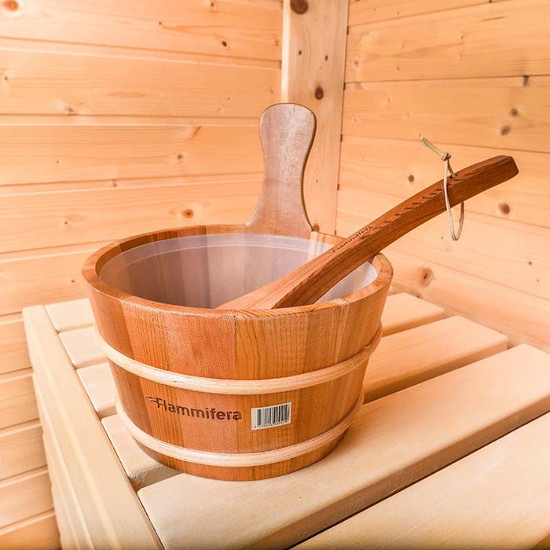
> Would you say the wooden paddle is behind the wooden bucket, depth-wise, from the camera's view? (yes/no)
yes
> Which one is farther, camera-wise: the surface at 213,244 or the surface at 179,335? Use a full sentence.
In this photo, of the surface at 213,244 and the surface at 179,335, the more distant one is the surface at 213,244.
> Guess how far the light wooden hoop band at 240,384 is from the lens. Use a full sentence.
The camera sees the light wooden hoop band at 240,384 at a depth of 57.5 cm.
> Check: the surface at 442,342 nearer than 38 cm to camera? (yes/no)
no
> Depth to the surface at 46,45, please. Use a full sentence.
In this image, the depth of the surface at 46,45 is roughly 98.2 cm.
